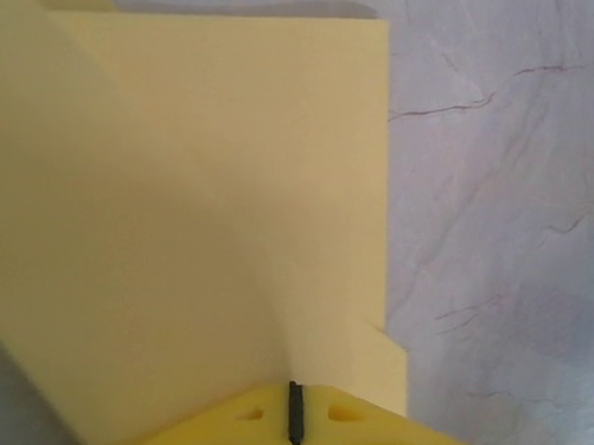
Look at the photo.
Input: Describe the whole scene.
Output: A piece of yellow paper that looks folded lies on a pale grey, marble-look surface with thin dark veins. The yellow tips of a gripper reach in at the bottom edge, with a dark strip between them.
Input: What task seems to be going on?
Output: The gripper seems to be handling or folding a piece of paper.
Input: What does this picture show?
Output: It shows a close view of folded yellow paper on a grey marbled surface, with a yellow gripper at the bottom.
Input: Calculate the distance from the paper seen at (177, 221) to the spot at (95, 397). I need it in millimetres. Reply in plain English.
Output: The spot at (95, 397) lies at a distance from the paper seen at (177, 221) of about 25 millimetres.
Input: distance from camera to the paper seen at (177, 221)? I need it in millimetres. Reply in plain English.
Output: The scene depth at the paper seen at (177, 221) is 75 millimetres.
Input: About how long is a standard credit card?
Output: About 8.5 centimetres
